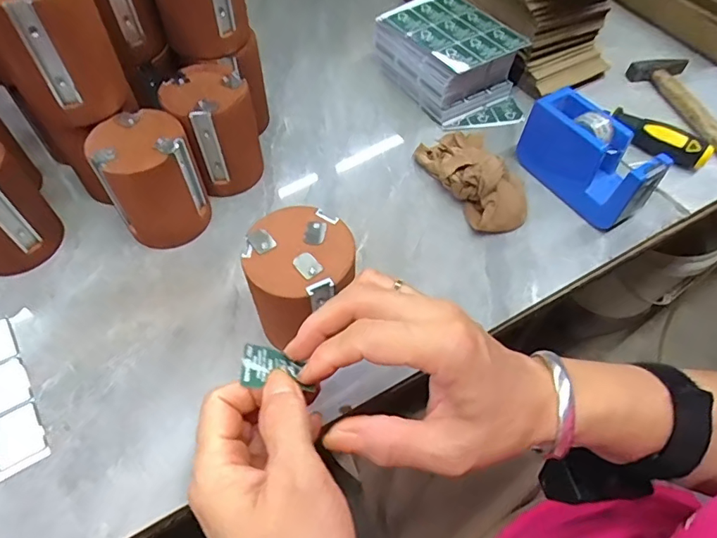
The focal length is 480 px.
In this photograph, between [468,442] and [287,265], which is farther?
[287,265]

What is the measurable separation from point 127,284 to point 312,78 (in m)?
0.346

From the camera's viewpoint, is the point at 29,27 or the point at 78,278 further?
the point at 78,278

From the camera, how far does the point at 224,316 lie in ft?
1.365

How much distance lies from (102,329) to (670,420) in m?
0.415

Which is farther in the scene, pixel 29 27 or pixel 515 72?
pixel 515 72

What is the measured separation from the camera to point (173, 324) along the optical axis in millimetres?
414

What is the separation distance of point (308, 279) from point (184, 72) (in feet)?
0.841

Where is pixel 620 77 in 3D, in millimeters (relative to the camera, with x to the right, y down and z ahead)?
(327, -239, 601)

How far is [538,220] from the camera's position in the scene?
47.8 cm

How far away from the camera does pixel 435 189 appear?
502mm

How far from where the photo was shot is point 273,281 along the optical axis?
0.321m

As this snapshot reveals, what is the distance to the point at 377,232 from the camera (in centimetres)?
47.4

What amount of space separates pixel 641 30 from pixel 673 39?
4.2cm

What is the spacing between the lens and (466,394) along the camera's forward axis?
0.232 meters

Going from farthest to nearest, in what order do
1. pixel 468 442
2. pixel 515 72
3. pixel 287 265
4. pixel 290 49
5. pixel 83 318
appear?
pixel 290 49, pixel 515 72, pixel 83 318, pixel 287 265, pixel 468 442

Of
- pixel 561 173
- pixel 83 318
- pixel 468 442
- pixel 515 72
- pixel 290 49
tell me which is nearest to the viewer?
pixel 468 442

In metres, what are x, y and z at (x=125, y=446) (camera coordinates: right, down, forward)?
(-0.173, 0.132, 0.358)

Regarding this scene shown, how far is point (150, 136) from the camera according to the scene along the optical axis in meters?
0.398

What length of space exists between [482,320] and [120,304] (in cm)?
31.8

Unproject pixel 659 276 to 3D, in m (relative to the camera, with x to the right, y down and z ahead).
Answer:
(0.555, 0.014, 0.888)

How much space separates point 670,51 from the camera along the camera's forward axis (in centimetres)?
63.7

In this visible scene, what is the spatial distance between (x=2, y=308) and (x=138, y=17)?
281 mm
